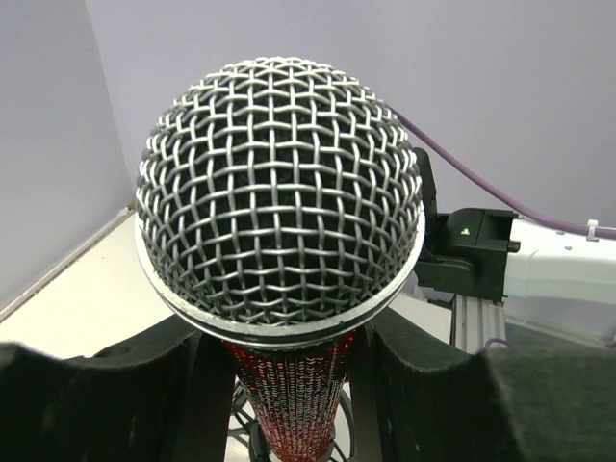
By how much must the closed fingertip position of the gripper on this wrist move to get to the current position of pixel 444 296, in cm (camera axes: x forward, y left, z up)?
(61.2, -27.7, -10.5)

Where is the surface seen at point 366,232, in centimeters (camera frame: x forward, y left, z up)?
(6.6, -1.0, 0.1)

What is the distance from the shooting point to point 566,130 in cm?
52.1

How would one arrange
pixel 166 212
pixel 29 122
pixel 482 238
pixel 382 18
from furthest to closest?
pixel 29 122 → pixel 382 18 → pixel 482 238 → pixel 166 212

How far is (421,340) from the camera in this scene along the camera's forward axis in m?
0.082

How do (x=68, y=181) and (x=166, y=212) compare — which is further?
(x=68, y=181)

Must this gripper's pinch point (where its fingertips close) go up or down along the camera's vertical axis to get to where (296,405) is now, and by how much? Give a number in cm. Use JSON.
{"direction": "down", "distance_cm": 3.6}

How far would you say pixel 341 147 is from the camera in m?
0.064

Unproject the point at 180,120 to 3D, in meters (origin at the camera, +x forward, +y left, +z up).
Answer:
(0.067, 0.023, 0.021)

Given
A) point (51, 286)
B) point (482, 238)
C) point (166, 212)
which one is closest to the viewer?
point (166, 212)

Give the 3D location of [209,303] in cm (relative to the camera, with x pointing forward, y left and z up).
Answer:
(6.9, 1.9, -1.2)

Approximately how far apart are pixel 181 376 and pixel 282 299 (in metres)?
0.030

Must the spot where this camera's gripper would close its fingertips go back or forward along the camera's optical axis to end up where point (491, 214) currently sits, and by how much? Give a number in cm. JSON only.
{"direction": "forward", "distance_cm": 20.5}

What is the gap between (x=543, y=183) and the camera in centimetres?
57.5

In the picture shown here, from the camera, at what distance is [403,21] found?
0.505m

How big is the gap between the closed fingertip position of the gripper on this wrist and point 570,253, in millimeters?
256

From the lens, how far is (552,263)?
299mm

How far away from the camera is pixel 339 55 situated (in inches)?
21.92

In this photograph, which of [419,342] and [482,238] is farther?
[482,238]

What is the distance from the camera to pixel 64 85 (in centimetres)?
62.0

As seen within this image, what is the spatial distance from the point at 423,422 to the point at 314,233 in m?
0.033

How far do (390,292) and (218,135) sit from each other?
4.3 centimetres

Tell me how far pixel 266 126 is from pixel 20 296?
0.769m

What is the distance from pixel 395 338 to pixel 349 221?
3.4cm

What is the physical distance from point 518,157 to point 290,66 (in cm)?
59.5

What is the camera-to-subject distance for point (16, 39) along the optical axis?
1.741 ft

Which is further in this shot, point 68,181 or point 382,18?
point 68,181
